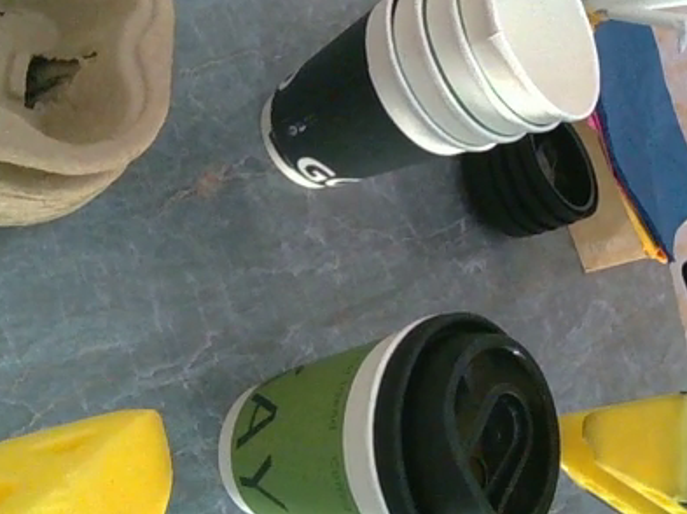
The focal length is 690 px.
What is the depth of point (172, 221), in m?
0.311
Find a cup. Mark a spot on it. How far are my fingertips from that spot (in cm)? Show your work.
Where the fingertips would meet: at (442, 441), depth ≈ 9.4 cm
Cup: at (392, 439), depth ≈ 21.8 cm
Forward = object depth − fingertip depth = 21.8 − 9.4 = 12.4 cm
Right of the fingertips ≈ -1.4 cm
Down from the fingertips ≈ 4.5 cm
Straight-line distance = √(forward² + right² + down²) = √(12.4² + (-1.4)² + 4.5²) = 13.3 cm
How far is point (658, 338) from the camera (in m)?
0.670
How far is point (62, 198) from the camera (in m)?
0.211
